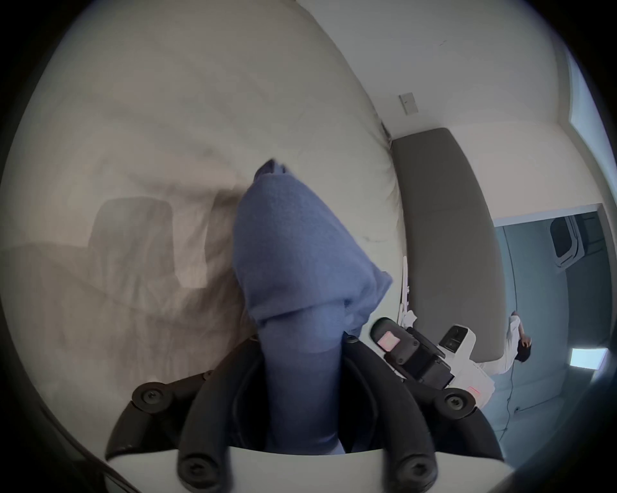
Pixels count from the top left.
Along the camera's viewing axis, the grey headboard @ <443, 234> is 74.3 centimetres out.
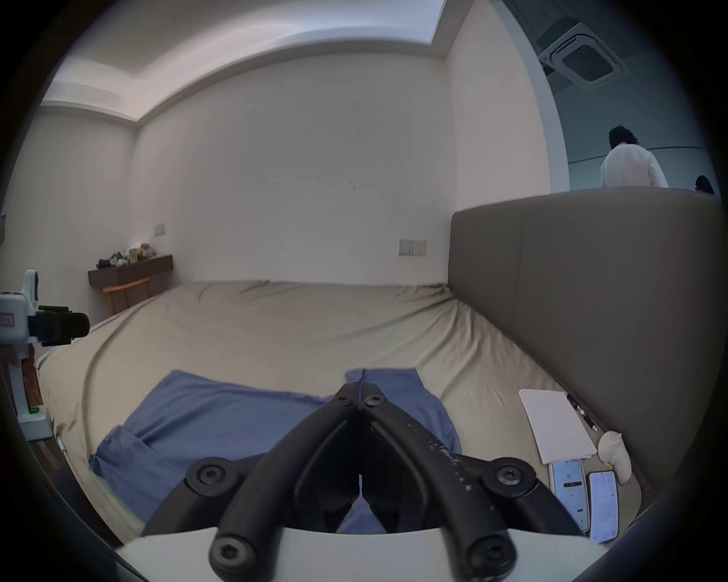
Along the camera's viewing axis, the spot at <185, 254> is 138.0 centimetres out.
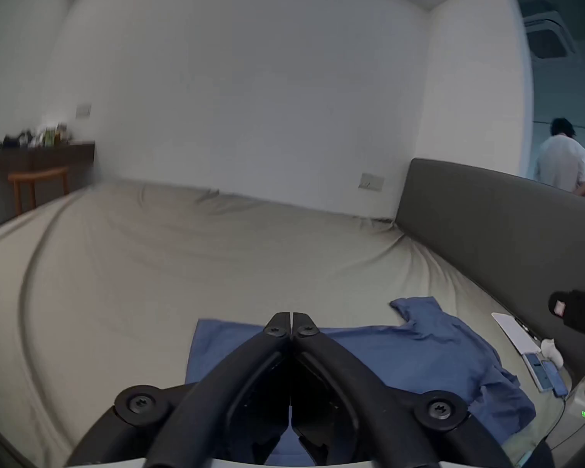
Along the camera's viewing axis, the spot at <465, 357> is 36.5 centimetres out.
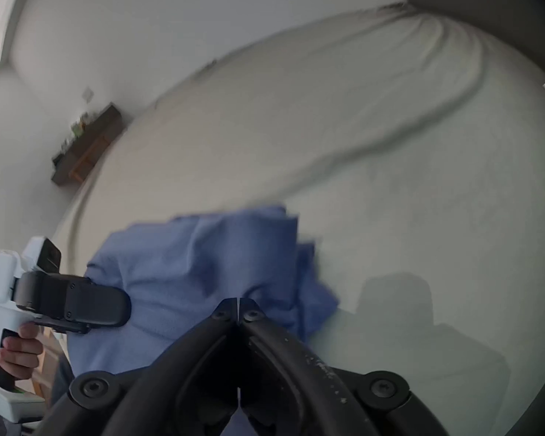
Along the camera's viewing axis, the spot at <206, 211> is 24.0 centimetres out.
